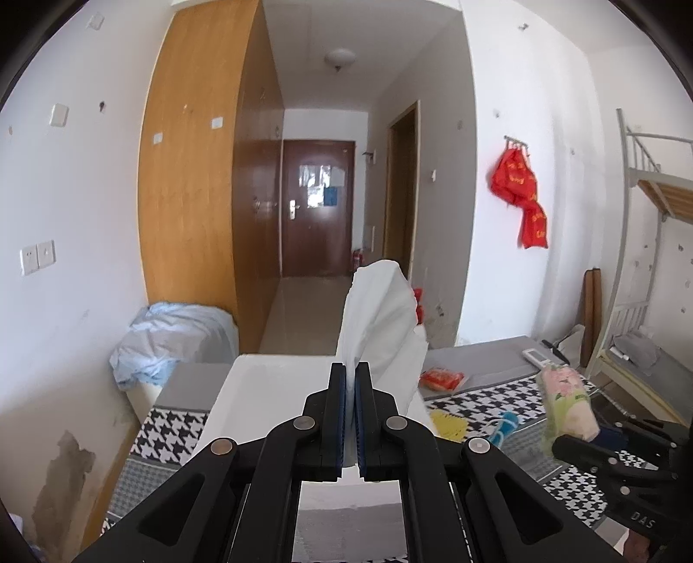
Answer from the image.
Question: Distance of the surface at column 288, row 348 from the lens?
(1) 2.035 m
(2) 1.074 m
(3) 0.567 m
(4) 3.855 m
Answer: 1

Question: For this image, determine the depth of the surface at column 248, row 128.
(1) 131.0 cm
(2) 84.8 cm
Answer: 1

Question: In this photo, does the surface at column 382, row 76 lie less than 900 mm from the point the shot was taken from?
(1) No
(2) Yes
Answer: 1

